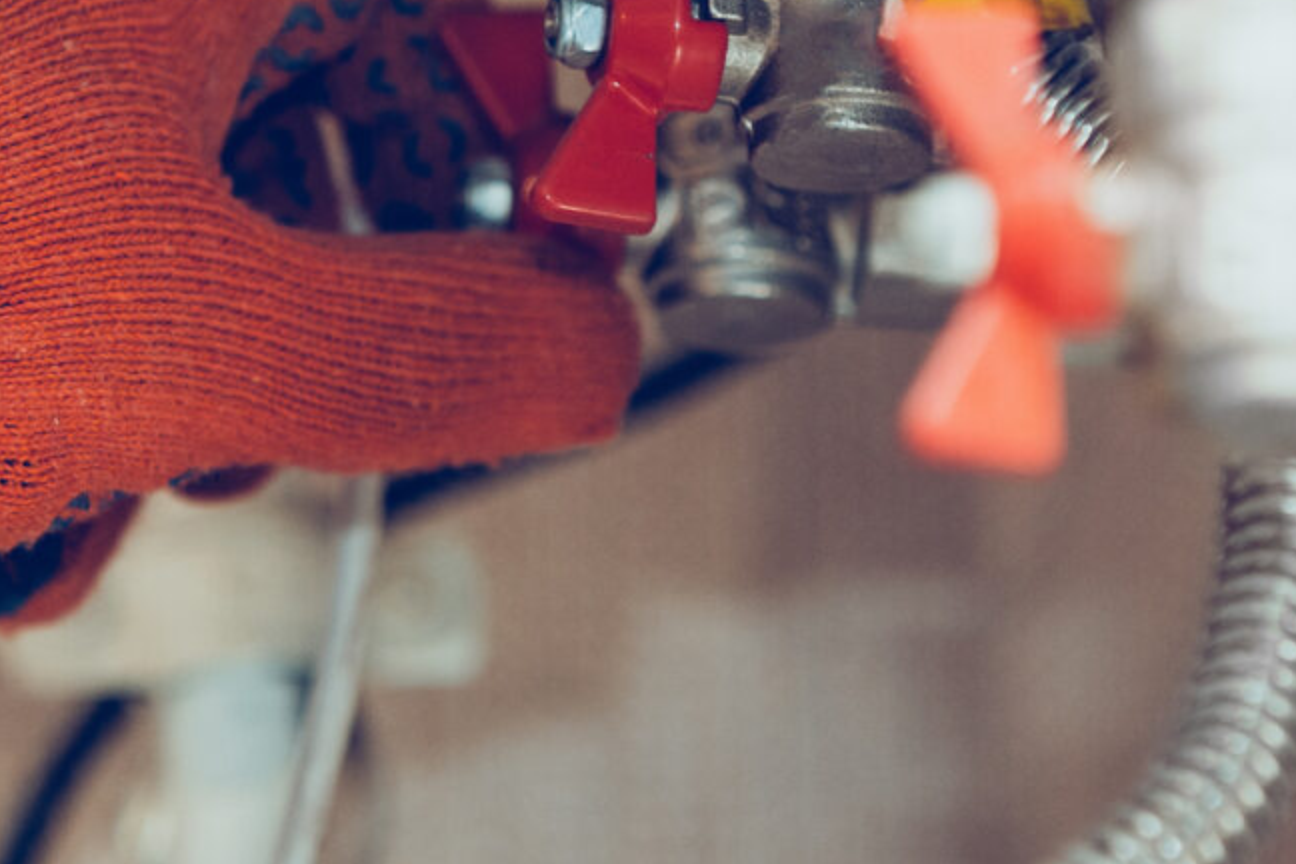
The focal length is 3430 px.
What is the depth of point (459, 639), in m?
0.793
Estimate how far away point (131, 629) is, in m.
0.719
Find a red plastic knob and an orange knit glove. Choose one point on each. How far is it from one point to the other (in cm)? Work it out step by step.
Red plastic knob: pixel (1035, 243), depth: about 41.4 cm
Orange knit glove: pixel (137, 203), depth: about 53.8 cm
Gap across the image: about 11.6 cm
Depth gap = 53.8 - 41.4 = 12.4 cm
Total distance = sqrt(gap across the image^2 + depth gap^2) = sqrt(11.6^2 + 12.4^2) = 17.0 cm
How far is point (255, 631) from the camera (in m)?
0.710
